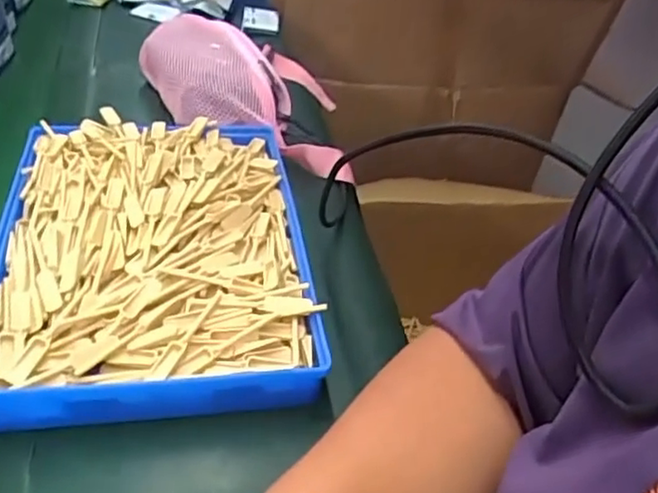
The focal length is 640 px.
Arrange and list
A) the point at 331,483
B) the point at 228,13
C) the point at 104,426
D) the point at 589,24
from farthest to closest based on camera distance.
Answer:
the point at 589,24, the point at 228,13, the point at 104,426, the point at 331,483

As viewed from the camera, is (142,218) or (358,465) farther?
(142,218)

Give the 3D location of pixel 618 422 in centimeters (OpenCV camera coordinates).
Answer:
(11.7, 7.1, 26.4)

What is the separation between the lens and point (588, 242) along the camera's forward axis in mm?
301

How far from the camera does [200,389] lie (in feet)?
1.348

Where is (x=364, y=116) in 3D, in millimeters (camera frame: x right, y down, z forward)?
(61, -225, 1112)

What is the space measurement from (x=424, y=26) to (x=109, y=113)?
66.0 cm

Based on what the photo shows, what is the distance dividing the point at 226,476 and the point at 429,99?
35.29 inches

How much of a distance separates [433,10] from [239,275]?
743 mm

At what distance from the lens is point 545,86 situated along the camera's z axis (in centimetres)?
118.6

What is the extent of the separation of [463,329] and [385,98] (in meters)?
0.789

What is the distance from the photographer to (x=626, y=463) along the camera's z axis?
24.2cm

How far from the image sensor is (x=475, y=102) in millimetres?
1179

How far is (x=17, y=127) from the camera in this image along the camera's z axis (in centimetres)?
78.3

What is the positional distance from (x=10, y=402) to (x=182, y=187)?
0.752 feet

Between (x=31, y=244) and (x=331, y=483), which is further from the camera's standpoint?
(x=31, y=244)

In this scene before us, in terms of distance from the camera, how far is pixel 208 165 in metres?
0.578

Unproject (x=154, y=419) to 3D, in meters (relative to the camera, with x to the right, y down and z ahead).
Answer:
(-0.115, 0.114, 0.424)

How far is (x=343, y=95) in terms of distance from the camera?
1070 millimetres

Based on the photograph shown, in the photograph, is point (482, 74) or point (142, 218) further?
point (482, 74)

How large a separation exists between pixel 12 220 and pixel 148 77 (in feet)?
1.028

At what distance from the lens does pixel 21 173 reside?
546mm

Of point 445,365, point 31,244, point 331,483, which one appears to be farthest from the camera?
point 31,244
